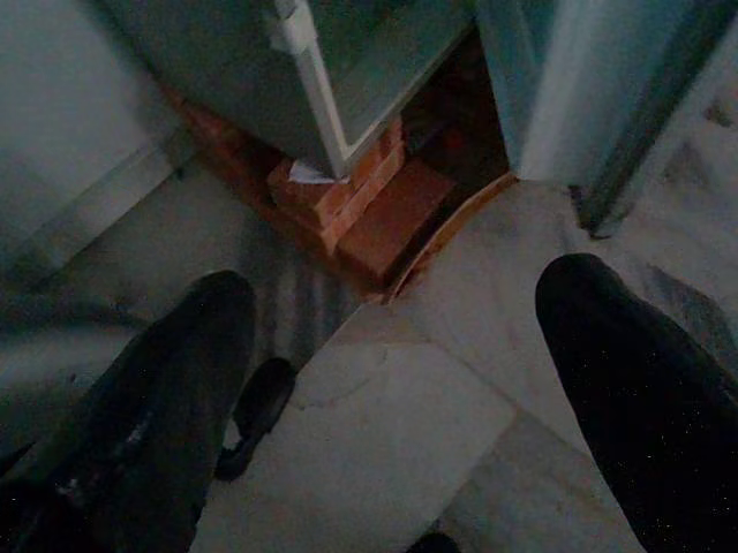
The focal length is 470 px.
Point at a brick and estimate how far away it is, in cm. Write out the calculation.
Pixel: (398, 218)
Edge pixels: (372, 202), (419, 238)
Size in the image = √((419 − 372)² + (238 − 202)²) = 59 px
Real size ≈ 9.3 cm
Depth = focal length × real size / size in the image = 470 × 9.3 / 59 = 74.1 cm
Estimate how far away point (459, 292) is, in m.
0.738
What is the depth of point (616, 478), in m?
0.077
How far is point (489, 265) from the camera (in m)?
0.750
